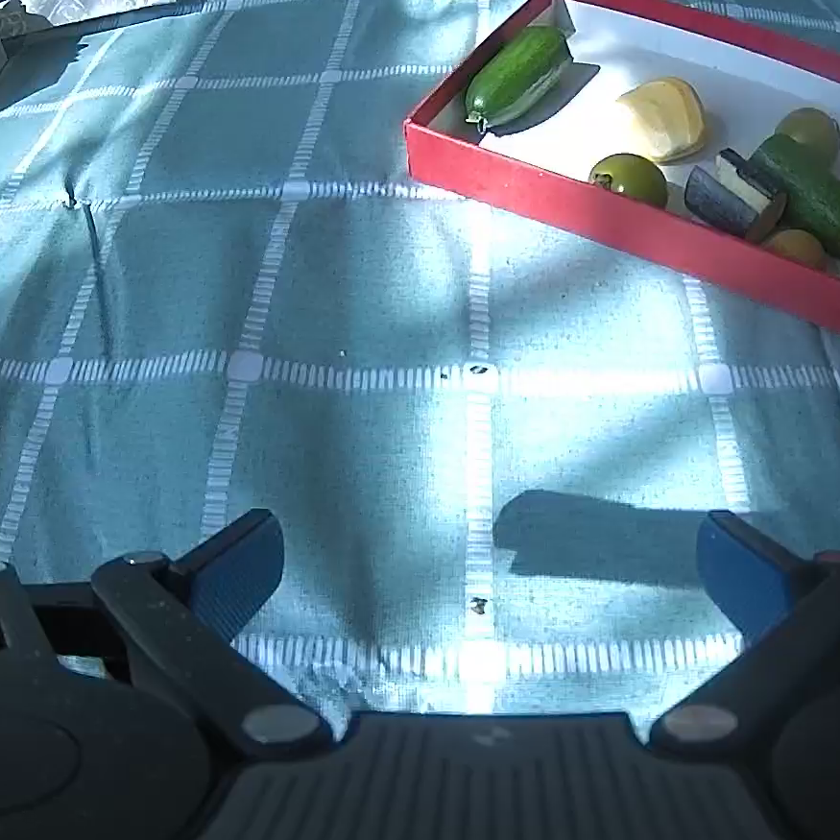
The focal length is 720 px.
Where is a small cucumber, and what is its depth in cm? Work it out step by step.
Position in the image: (521, 75)
Endpoints: (494, 56), (538, 100)
Span in the image = sqrt((538 - 494)^2 + (100 - 56)^2) = 62 px
True span ≈ 3.1 cm
Depth = focal length * true span / span in the image = 720 * 3.1 / 62 = 36.0 cm
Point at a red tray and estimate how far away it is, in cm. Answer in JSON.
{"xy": [751, 75], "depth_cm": 39.0}
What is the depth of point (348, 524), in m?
0.227
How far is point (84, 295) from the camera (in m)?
0.285
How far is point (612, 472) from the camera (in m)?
0.244
